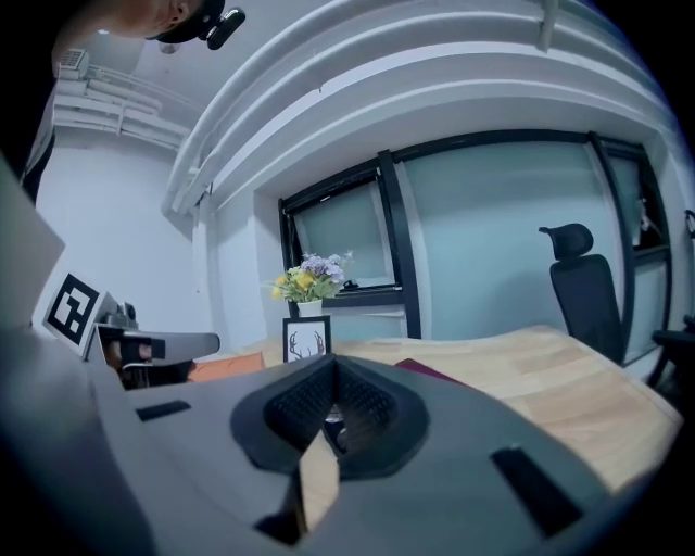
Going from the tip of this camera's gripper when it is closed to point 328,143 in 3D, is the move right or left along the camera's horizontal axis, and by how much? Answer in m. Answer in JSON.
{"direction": "left", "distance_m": 0.056}

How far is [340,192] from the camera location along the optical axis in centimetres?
108.9

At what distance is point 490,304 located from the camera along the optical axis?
0.739 m

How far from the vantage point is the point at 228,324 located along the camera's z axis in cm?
139.2

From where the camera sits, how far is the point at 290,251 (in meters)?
1.318

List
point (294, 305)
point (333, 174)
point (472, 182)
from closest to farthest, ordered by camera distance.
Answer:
point (472, 182)
point (333, 174)
point (294, 305)

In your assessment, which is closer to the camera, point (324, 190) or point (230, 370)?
point (230, 370)

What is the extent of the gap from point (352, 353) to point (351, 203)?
102.3 centimetres

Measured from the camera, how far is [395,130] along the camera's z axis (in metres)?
0.696

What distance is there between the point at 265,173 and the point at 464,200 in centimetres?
134.4

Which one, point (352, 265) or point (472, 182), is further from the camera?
point (352, 265)

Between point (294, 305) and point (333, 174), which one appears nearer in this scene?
point (333, 174)

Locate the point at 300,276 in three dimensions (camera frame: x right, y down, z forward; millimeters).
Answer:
(-125, -2, 511)

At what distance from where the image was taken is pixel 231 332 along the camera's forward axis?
137.2 centimetres

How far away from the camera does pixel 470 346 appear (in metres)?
0.451

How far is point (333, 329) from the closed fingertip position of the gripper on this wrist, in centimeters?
116.9

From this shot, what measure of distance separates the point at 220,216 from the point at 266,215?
2.229 ft

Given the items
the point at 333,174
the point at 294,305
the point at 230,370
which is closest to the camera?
the point at 230,370

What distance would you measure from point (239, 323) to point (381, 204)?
4.885 feet

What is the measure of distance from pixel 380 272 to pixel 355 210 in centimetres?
49.2

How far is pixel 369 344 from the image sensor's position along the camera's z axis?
2.179 ft

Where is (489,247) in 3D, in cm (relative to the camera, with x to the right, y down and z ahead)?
(84.4, -16.9, 72.7)

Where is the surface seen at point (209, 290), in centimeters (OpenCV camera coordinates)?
(-119.5, 12.4, 126.6)

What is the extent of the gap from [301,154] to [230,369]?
3.768ft

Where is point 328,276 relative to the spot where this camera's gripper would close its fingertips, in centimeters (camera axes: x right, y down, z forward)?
(-2.8, -5.5, 39.6)

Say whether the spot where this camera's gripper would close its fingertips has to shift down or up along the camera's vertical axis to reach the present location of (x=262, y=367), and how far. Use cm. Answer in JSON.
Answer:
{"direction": "down", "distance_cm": 21.1}

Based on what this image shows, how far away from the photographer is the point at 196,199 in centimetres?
115.5
